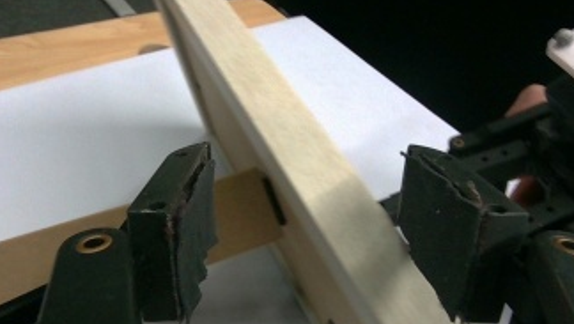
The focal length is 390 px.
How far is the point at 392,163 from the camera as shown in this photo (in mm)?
436

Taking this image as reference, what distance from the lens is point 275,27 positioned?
1.823ft

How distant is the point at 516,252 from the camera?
74 mm

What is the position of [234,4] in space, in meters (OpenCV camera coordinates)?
(-0.083, -0.248, 0.601)

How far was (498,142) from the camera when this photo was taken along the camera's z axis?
20.8 cm

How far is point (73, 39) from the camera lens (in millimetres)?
426

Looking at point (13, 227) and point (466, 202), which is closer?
point (466, 202)

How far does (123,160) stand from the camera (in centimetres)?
32.1

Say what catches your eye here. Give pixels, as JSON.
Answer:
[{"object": "brown cardboard easel strut", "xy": [23, 262]}]

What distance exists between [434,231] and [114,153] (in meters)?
0.297

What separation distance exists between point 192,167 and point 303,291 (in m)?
0.212

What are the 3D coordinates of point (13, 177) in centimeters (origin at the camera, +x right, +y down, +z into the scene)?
(-20.4, 1.2, 27.7)

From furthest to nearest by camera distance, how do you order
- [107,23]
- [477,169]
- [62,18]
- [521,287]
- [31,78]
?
[62,18], [107,23], [31,78], [477,169], [521,287]

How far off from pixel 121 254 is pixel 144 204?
1.1 cm

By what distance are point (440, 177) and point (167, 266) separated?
60mm

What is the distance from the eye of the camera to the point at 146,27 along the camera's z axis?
19.14 inches

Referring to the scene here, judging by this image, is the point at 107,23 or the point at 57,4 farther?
the point at 57,4

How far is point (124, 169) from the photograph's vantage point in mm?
315
